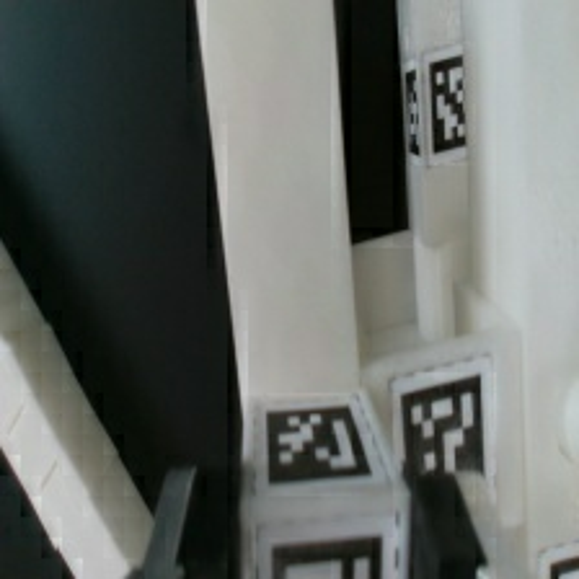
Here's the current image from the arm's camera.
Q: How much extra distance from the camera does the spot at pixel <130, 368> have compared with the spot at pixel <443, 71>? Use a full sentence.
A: Depth-wise, the spot at pixel <130, 368> exceeds the spot at pixel <443, 71> by 46 mm.
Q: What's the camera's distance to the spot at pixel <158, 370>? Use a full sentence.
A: Seen from the camera, the spot at pixel <158, 370> lies at a depth of 211 mm.
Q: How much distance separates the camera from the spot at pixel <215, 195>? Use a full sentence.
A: In camera coordinates, the spot at pixel <215, 195> has a depth of 205 mm.
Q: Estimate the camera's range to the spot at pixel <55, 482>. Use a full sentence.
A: The picture puts the spot at pixel <55, 482> at a depth of 182 mm.
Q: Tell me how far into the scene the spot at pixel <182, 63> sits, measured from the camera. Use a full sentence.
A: Seen from the camera, the spot at pixel <182, 63> lies at a depth of 201 mm.
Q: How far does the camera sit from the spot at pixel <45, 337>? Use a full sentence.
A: In camera coordinates, the spot at pixel <45, 337> has a depth of 205 mm.
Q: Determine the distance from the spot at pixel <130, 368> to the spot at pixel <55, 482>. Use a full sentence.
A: The Euclidean distance from the spot at pixel <130, 368> to the spot at pixel <55, 482> measures 44 mm.
